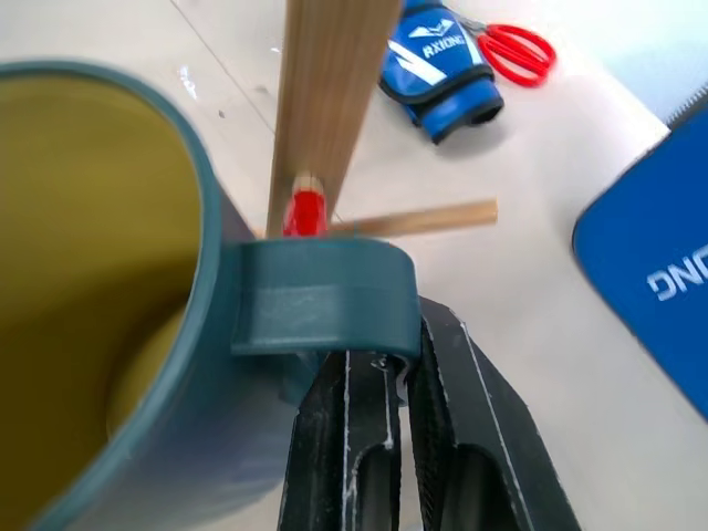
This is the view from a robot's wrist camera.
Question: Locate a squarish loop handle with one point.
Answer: 323,297

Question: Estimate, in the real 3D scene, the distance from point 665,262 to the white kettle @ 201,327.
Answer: I'd need a view that shows the white kettle, and this one doesn't.

